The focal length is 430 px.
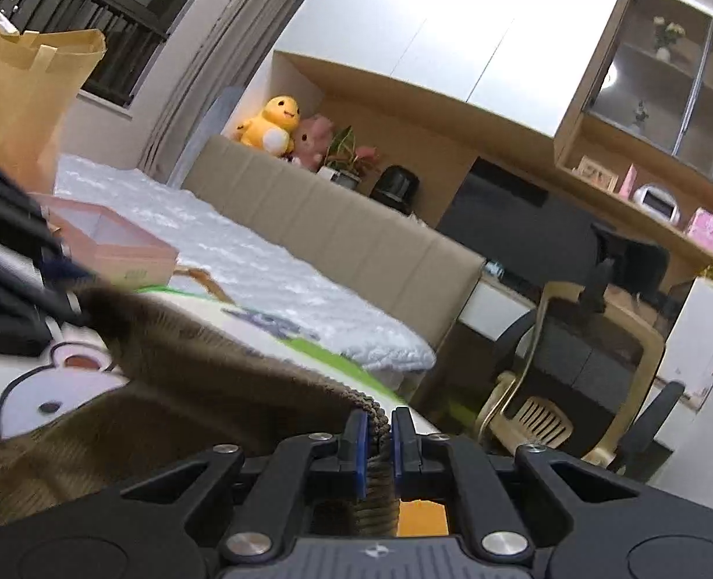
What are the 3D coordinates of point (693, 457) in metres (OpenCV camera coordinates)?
(1.042, 0.505, 0.970)

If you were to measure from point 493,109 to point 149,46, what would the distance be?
2.129 metres

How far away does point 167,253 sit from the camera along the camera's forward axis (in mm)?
614

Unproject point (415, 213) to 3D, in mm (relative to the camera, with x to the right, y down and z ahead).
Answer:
(285, -373, 2094)

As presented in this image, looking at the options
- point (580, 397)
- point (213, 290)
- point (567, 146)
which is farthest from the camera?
point (567, 146)

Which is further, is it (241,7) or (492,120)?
(241,7)

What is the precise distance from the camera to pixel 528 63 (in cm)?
148.3

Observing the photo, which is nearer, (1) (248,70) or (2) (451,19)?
(2) (451,19)

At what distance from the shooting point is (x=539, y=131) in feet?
4.780

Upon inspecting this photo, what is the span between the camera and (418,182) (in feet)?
6.866

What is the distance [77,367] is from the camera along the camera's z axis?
32.2 centimetres

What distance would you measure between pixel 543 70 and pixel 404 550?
1825mm

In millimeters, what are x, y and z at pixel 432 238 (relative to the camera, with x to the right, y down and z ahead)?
(265, -181, 1497)

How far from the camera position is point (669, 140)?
154.4 centimetres

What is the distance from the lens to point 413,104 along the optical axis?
1.891 m

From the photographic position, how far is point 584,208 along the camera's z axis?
1706mm

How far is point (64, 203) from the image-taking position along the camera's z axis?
1.864 ft

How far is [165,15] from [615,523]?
9.927 feet

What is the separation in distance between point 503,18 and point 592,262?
112.7 centimetres

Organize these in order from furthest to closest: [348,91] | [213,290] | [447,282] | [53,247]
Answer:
[348,91] > [447,282] > [213,290] > [53,247]

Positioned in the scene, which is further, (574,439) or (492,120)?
(492,120)

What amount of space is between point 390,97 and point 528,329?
1.298 meters

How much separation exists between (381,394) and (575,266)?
4.545 ft
